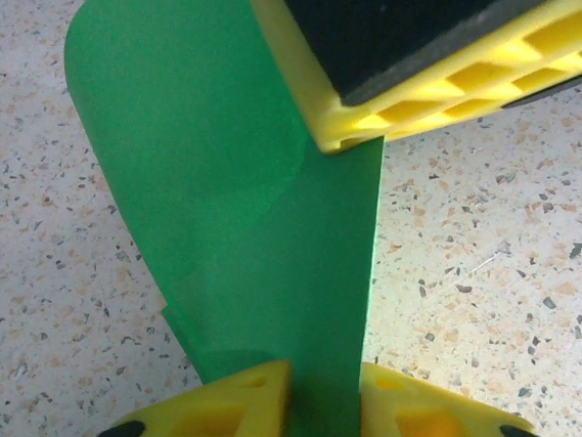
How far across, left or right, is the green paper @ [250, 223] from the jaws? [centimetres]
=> Left 2.2 centimetres.
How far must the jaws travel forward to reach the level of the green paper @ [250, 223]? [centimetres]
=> About 4.3 centimetres.
